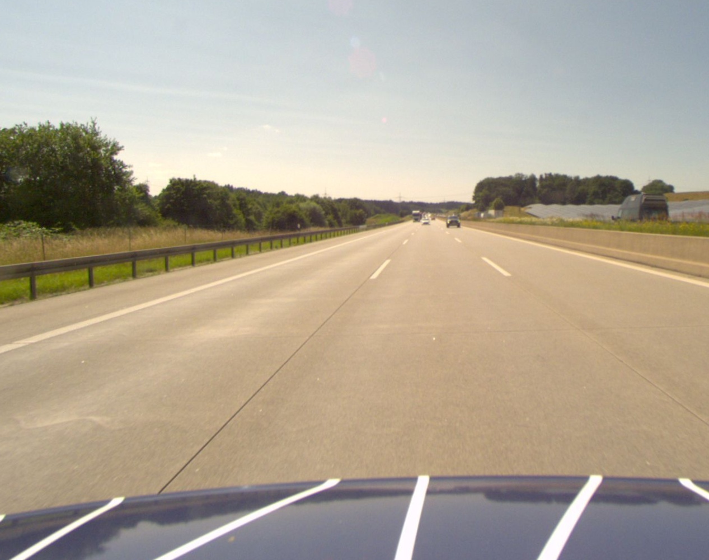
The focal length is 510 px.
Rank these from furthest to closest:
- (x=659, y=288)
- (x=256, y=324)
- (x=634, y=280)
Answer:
(x=634, y=280) > (x=659, y=288) > (x=256, y=324)

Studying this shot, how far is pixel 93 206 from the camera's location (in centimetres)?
3900

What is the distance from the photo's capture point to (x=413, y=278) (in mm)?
13718

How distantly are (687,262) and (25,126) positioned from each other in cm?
3797

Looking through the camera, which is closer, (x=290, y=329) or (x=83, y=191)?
(x=290, y=329)

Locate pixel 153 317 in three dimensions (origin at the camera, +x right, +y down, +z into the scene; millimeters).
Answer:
(-3510, 624, 9976)

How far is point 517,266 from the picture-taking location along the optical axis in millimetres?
15948

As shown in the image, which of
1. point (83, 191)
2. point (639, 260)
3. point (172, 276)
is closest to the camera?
point (639, 260)

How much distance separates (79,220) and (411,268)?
1035 inches

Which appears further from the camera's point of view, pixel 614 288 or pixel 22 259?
pixel 22 259

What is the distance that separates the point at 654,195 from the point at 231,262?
2232cm

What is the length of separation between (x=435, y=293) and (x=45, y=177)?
31.2 m

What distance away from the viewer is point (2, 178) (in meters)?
37.3

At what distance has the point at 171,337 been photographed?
8.15 metres

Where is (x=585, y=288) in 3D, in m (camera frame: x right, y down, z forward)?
(5.14, 0.20, 10.66)

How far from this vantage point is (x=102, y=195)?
1475 inches

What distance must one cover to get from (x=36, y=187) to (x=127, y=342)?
3164 cm

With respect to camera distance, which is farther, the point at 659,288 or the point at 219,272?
the point at 219,272

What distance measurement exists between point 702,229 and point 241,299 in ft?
38.8

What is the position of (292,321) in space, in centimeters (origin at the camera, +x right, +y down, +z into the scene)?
(-93, 66, 878)

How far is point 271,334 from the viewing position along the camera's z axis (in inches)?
313

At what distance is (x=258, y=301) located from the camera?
1113cm

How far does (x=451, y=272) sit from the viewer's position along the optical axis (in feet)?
48.9
